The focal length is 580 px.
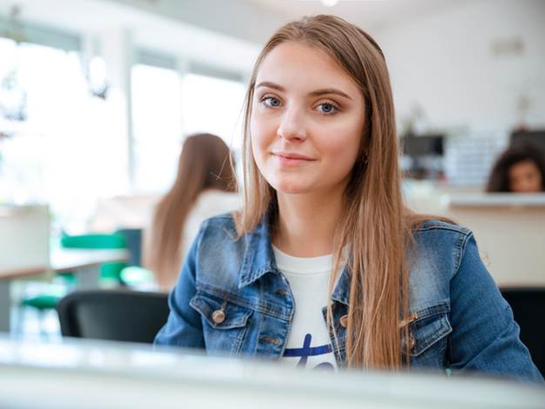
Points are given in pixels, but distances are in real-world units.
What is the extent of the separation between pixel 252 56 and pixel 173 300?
7.35 metres

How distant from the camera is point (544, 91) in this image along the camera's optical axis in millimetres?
8209

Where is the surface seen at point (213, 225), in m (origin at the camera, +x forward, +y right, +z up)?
(1.21, -0.12, -0.04)

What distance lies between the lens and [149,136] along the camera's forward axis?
7.18 meters

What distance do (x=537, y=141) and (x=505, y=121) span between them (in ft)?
5.56

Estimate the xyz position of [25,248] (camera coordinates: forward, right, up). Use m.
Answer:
(2.67, -1.15, -0.21)

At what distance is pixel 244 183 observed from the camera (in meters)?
1.27

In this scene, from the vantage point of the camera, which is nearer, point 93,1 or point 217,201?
point 217,201

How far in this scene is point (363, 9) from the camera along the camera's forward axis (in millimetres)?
8432

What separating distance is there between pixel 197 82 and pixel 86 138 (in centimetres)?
215

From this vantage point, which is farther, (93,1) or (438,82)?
(438,82)

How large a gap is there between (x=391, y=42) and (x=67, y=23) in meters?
5.39

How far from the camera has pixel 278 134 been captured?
1035 mm

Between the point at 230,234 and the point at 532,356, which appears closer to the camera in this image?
the point at 230,234

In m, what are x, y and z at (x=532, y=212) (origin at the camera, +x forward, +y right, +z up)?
(2.29, 1.03, -0.03)

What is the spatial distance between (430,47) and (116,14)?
17.1ft

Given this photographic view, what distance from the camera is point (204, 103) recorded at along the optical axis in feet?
27.0

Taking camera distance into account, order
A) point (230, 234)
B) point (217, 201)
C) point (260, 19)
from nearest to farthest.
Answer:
1. point (230, 234)
2. point (217, 201)
3. point (260, 19)

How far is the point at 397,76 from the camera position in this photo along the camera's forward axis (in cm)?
946

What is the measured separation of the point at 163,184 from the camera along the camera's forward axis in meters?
7.52

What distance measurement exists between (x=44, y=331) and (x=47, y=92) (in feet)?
8.77

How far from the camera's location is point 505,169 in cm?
364

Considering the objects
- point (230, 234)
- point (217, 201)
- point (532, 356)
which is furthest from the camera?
point (217, 201)
